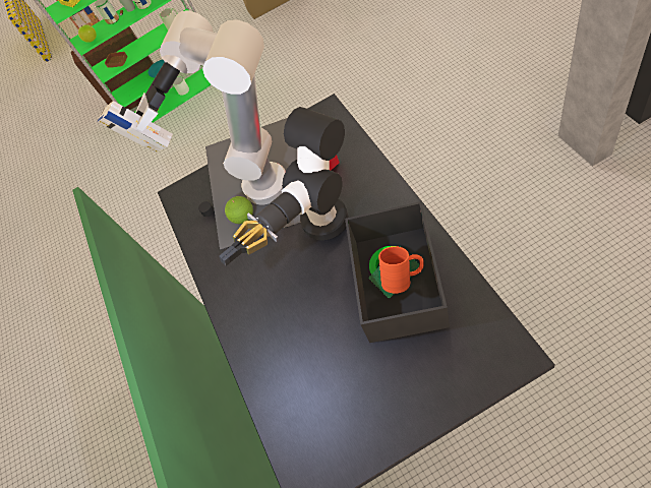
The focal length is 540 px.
Question: Which of these is closer to the viewer: the box at 129,125 or the surface at 212,160?
Answer: The box at 129,125.

Question: Which object, the mug at 397,272 or the surface at 163,92, has more distance to the camera?
Answer: The surface at 163,92.

Question: Find the real distance, not the image one, between the surface at 163,92 and the box at 129,125.
Answer: 0.13 meters.

Question: From where this photo was taken, how far away is the surface at 416,337?
Answer: 1.31 meters.

Question: Find the depth of the surface at 202,34.
Answer: 1.31 meters.

Question: Would you say the surface at 410,412 is behind the surface at 486,260, depth-wise, from the camera's view? Reply YES or NO.
Answer: NO.

Question: How far is the surface at 486,260 to the mug at 397,272?
Answer: 1.13 meters.

Question: Depth of the surface at 379,445 from the viewer?
Answer: 1.21 meters.

